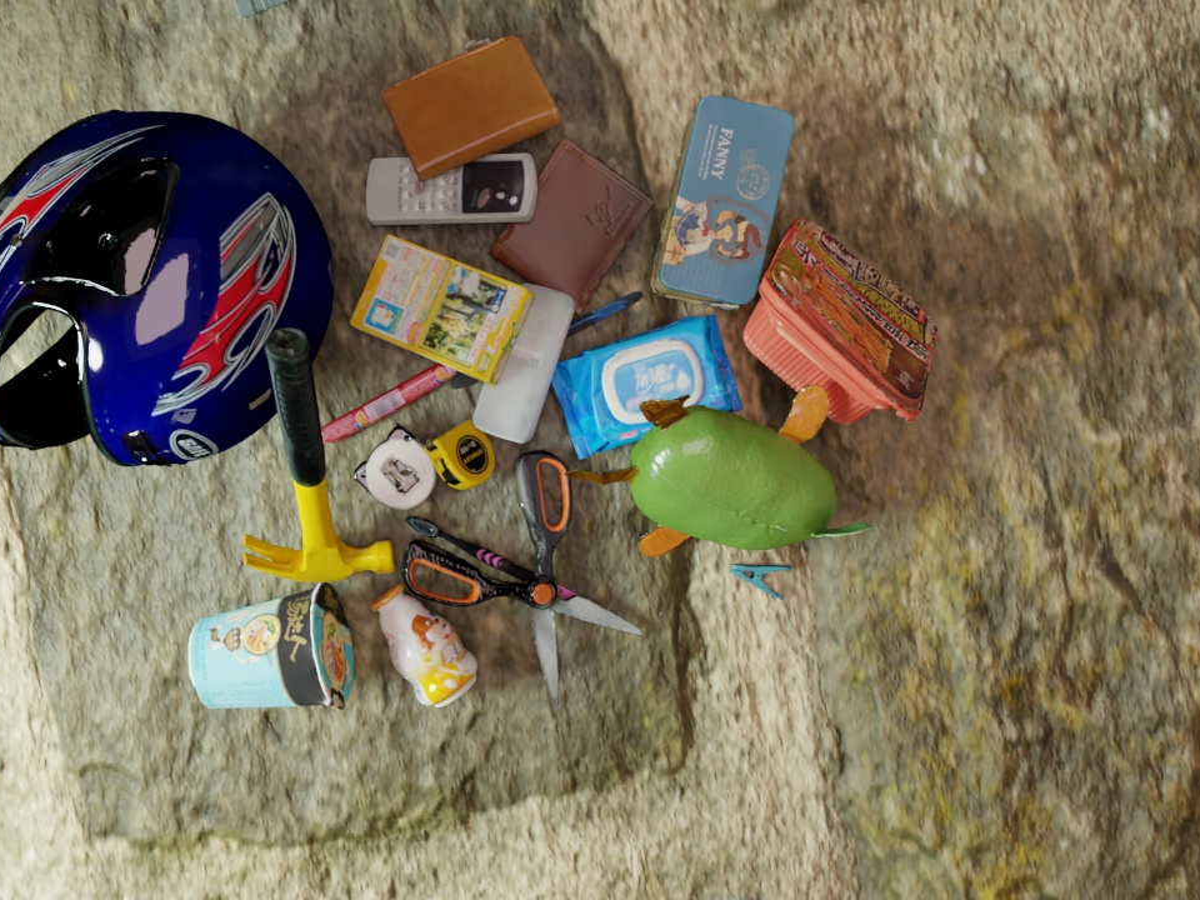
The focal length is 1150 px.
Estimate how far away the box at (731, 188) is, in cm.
99.0
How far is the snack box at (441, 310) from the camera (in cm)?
99.2
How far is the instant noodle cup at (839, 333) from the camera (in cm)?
95.5
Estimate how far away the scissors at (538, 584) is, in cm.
101.5
